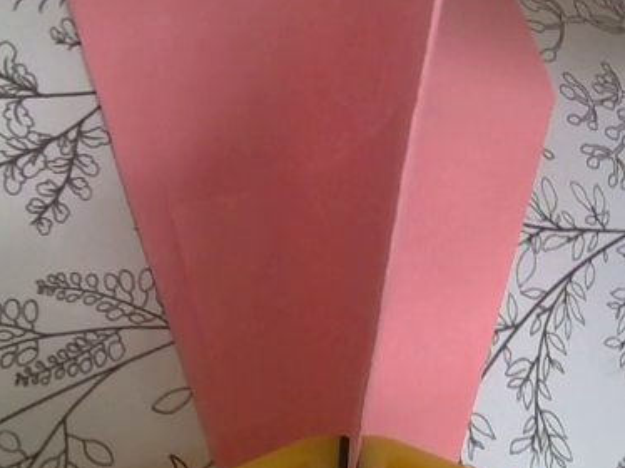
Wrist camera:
Camera-wise, the spot at pixel (572, 34) or the spot at pixel (142, 264), which is closer?
spot at pixel (142, 264)
How far is the folded pink paper sheet at pixel (298, 126) located from the spot at pixel (403, 27), in centimeters? Just the number.
3.2
I want the one farther from the camera, the folded pink paper sheet at pixel (298, 126) or the spot at pixel (599, 35).
spot at pixel (599, 35)
Okay, the spot at pixel (403, 27) versus the spot at pixel (22, 276): which one's closer to the camera?
spot at pixel (22, 276)
Find the distance between the spot at pixel (400, 370) and the camera. In centimeters, please. Just the number.
11.5
How far is the spot at pixel (500, 341) from me, looking through this camera, in centimeters? Just the number.
12.5
